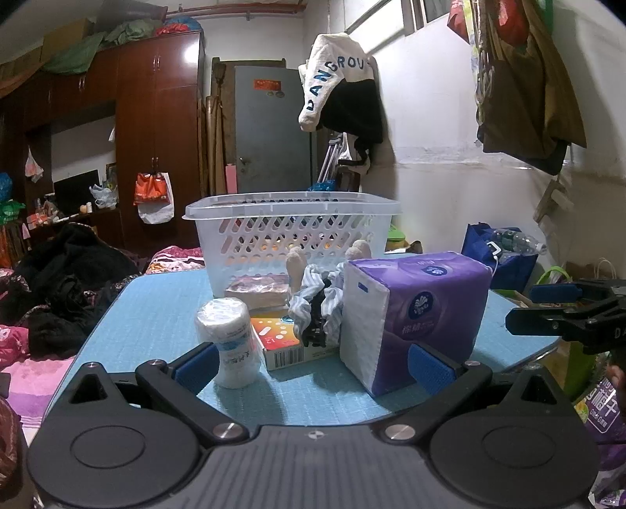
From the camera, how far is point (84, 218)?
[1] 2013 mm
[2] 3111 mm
1
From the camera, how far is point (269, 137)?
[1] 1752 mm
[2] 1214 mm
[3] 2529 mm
3
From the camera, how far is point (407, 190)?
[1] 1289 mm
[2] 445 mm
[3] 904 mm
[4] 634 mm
1
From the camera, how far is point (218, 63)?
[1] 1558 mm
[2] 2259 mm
2
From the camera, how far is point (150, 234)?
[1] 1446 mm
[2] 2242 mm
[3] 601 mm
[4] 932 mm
2
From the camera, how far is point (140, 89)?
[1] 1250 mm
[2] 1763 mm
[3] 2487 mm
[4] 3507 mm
2
